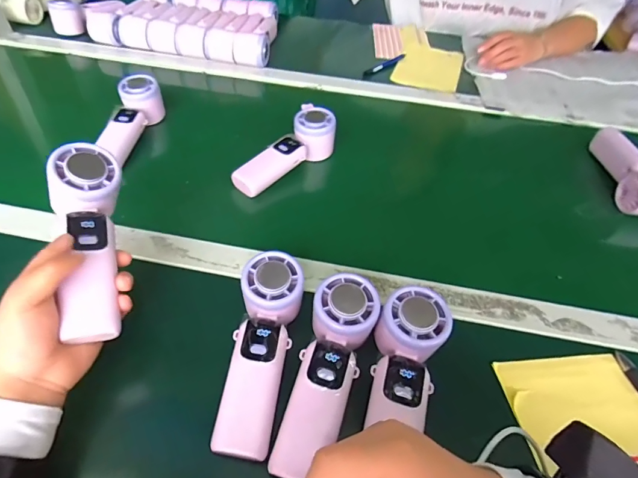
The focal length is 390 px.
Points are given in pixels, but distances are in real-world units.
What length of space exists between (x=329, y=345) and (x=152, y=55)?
2.275 feet

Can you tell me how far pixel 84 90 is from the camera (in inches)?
42.73

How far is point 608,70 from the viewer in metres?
0.91

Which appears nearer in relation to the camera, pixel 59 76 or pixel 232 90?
pixel 232 90

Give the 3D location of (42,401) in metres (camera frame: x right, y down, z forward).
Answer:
(-0.194, 0.113, 0.258)

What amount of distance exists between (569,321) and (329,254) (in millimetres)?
484

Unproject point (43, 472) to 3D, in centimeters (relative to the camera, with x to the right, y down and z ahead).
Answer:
(-19.1, 16.2, 25.6)

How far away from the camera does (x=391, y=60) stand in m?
0.81

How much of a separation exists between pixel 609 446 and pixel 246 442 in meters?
0.22

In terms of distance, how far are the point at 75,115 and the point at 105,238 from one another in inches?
39.09

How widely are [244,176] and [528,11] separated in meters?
0.82

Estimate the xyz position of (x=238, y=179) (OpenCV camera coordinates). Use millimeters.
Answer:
(-104, -76, 489)

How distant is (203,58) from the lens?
0.73m

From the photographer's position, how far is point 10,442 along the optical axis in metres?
0.23

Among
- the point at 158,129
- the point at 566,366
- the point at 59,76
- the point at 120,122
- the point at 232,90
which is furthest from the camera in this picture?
the point at 59,76

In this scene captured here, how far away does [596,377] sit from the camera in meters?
0.37

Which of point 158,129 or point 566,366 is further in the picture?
point 158,129

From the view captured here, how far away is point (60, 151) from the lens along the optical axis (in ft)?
1.03

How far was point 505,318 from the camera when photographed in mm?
404

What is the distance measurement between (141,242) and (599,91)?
0.85 m

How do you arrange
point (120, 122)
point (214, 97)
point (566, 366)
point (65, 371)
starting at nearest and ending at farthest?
point (65, 371)
point (566, 366)
point (120, 122)
point (214, 97)

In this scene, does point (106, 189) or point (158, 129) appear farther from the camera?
point (158, 129)

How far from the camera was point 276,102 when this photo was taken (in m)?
0.89
